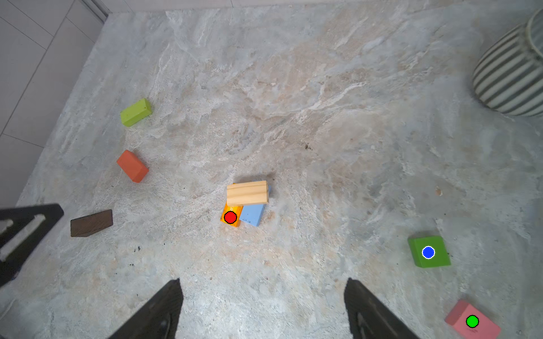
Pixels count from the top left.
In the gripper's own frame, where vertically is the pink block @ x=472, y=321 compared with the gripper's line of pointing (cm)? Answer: Target offset 12.3 centimeters down.
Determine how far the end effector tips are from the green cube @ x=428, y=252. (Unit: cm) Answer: About 23.3 centimeters straight-line.
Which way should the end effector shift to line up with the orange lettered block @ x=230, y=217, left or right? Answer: For the orange lettered block @ x=230, y=217, it's left.
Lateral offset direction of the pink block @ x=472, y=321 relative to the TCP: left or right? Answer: I'm going with right.
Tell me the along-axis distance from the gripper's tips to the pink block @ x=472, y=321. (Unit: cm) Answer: I'd say 5.3 centimeters.
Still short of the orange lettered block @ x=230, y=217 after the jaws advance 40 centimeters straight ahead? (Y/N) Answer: N
